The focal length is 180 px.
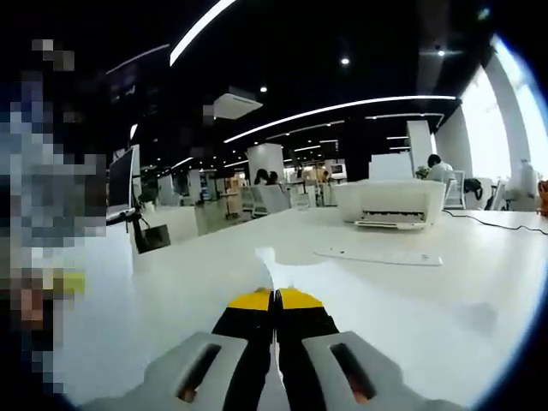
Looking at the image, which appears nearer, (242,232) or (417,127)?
(242,232)

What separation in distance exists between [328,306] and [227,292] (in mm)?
167

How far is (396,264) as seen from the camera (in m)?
0.287

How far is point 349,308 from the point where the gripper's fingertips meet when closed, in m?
0.143

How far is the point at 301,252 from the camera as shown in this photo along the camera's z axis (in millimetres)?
430

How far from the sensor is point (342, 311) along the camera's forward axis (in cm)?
20.0

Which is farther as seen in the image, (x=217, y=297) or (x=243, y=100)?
(x=243, y=100)

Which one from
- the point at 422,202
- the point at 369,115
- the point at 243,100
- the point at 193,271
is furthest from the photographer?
the point at 369,115

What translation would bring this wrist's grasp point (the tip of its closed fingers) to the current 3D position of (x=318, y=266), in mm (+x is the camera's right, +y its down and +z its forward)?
(76, 63, 215)

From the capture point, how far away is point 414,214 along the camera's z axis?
1.693 ft

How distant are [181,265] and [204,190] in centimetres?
481.3

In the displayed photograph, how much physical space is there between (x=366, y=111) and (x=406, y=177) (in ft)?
15.433

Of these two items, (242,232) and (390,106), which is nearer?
(242,232)

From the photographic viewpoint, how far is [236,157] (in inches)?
208.02

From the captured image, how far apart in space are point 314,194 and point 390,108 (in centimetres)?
341.0

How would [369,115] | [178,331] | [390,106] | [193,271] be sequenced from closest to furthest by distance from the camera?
[178,331] < [193,271] < [390,106] < [369,115]

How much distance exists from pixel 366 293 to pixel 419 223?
1.300 feet

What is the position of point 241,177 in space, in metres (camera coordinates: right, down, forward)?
(-0.993, -0.917, 5.364)

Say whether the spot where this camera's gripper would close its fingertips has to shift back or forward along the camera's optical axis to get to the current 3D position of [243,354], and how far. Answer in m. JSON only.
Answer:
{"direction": "back", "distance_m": 0.080}

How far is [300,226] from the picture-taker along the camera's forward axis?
68.0cm

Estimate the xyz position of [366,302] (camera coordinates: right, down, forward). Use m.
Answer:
(0.130, 0.134, 0.205)

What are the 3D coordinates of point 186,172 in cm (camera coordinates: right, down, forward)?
(-246.3, -98.6, 453.6)

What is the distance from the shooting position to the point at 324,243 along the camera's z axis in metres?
0.468

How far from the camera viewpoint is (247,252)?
465 mm

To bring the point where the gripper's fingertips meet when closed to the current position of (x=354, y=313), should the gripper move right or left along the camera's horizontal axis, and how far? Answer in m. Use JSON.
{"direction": "right", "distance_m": 0.094}

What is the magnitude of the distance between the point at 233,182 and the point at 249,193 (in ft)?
5.938

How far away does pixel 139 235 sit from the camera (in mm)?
677
